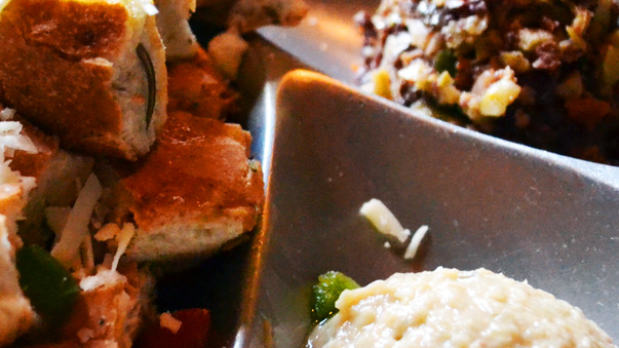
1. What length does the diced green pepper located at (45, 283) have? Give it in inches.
Approximately 0.5 inches
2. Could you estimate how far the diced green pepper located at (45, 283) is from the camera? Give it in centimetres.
Approximately 15.8 centimetres
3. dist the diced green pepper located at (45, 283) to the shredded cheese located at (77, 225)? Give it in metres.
Approximately 0.016 metres
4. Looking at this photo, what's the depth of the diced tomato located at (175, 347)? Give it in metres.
Approximately 0.173 metres
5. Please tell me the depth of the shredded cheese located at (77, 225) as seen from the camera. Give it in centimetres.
Approximately 17.1 centimetres
